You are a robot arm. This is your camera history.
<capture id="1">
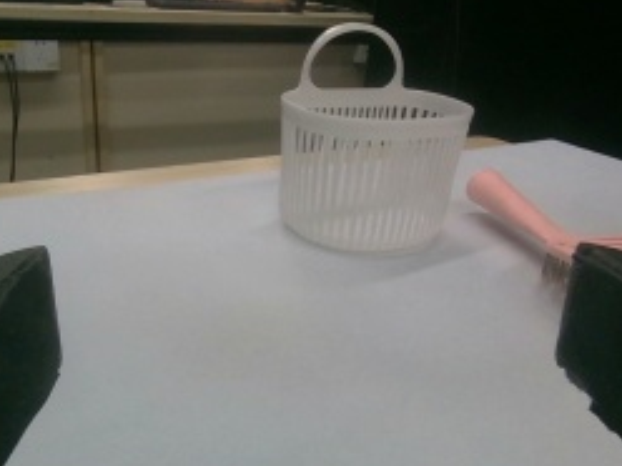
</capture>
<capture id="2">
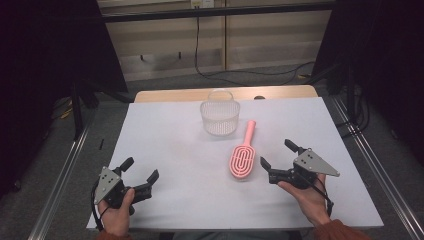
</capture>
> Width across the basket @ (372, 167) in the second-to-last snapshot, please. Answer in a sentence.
From the image, the width of the basket @ (372, 167) in the second-to-last snapshot is estimated at 12.0 centimetres.
